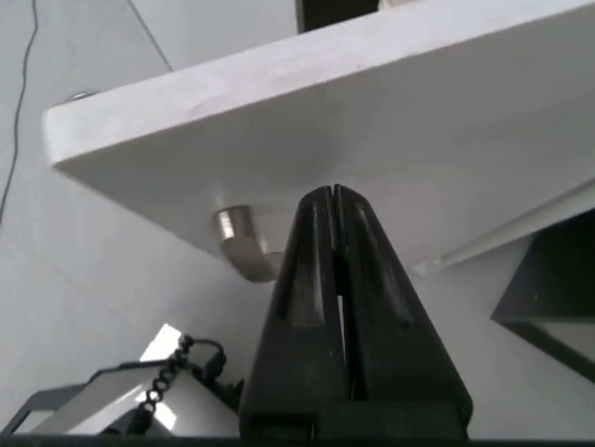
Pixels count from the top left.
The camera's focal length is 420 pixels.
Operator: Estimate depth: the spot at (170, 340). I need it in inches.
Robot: 36.3
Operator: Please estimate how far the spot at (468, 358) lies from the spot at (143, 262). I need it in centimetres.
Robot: 72.8
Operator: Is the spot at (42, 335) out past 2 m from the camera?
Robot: No
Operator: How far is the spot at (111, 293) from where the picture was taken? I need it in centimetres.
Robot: 95.6
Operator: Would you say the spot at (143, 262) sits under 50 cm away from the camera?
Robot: No
